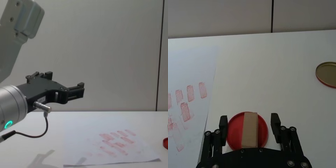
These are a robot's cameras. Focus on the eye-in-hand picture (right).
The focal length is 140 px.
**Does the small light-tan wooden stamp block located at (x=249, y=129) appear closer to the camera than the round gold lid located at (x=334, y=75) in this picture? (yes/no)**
Yes

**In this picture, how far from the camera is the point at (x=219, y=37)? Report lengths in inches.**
I'd say 15.3 inches.

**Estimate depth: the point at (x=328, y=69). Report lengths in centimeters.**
Somewhere near 29.4 centimeters.

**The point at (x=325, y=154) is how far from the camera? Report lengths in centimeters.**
19.7 centimeters, roughly.

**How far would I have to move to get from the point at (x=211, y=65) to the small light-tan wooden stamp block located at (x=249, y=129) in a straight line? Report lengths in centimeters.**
They're about 19.8 centimeters apart.

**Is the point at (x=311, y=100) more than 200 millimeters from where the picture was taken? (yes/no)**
Yes

